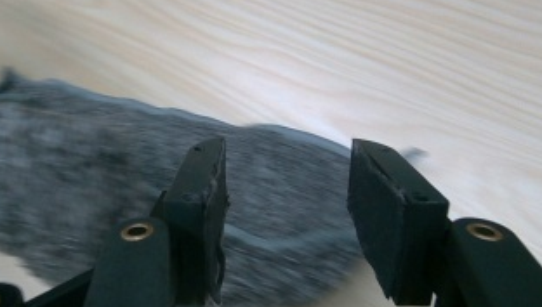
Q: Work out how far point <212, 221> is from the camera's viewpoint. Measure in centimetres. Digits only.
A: 7.9
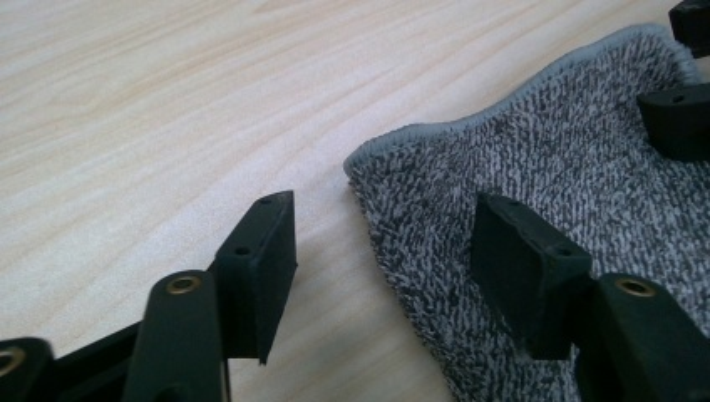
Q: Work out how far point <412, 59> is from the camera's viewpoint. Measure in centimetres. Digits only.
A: 14.7
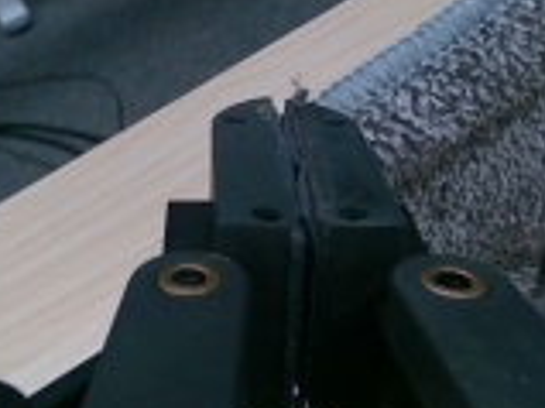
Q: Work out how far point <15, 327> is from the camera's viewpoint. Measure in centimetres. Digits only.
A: 41.1
